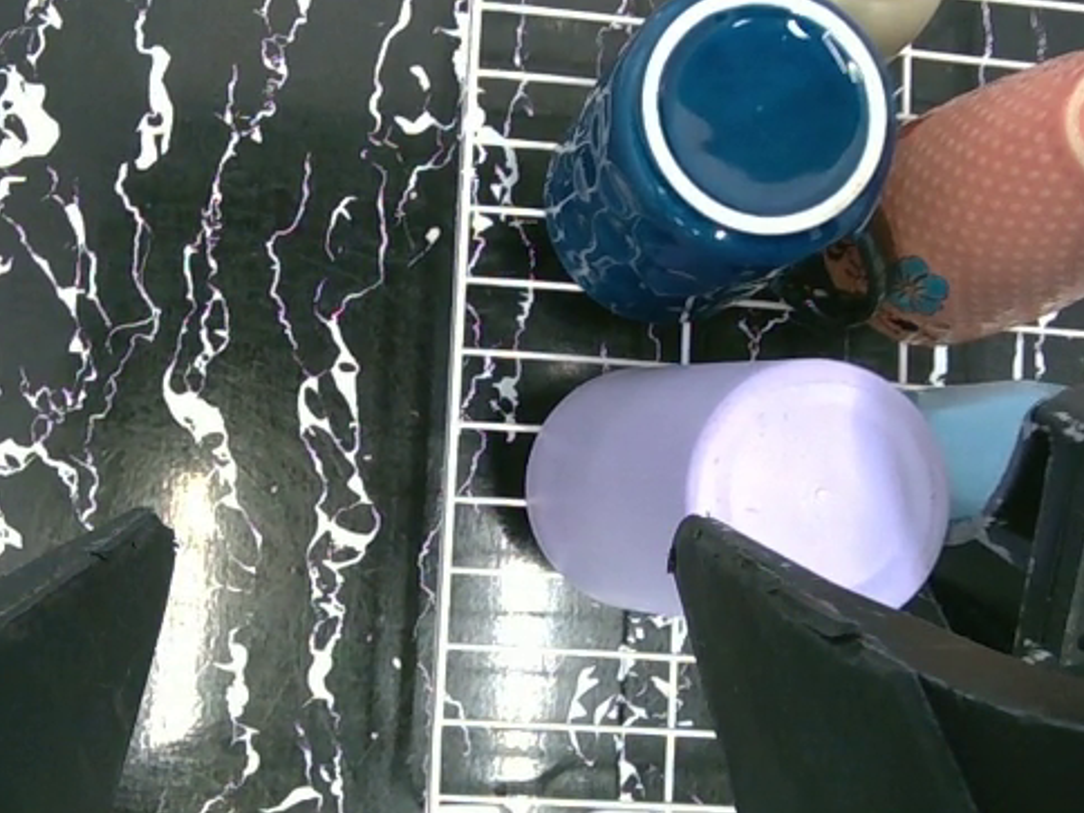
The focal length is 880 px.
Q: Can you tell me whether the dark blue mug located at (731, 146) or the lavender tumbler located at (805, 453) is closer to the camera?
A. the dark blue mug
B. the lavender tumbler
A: B
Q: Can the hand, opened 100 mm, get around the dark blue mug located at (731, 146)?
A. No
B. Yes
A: B
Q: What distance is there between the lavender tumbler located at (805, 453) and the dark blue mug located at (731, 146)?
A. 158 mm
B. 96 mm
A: B
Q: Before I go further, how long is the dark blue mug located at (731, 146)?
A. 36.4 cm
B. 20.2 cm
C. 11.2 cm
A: C
